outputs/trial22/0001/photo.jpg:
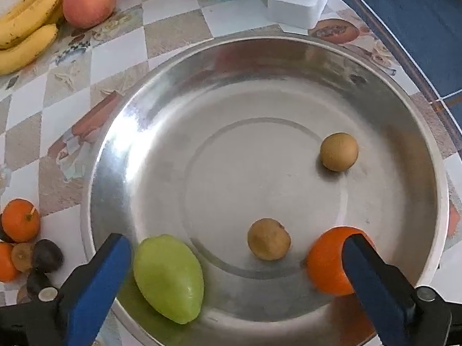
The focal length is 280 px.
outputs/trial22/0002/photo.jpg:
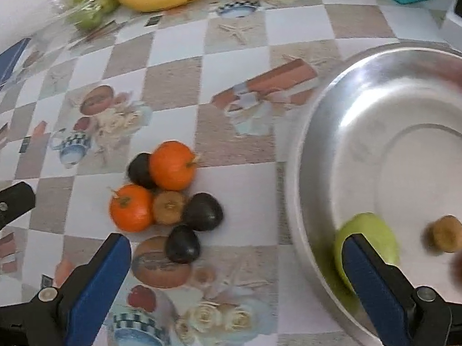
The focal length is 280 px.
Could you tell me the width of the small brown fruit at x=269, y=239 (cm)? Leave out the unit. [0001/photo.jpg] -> 2.5
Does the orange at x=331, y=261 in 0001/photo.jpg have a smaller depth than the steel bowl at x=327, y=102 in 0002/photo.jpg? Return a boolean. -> True
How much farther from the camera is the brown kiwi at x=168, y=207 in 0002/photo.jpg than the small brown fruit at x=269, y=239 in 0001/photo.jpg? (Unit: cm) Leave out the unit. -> 3.9
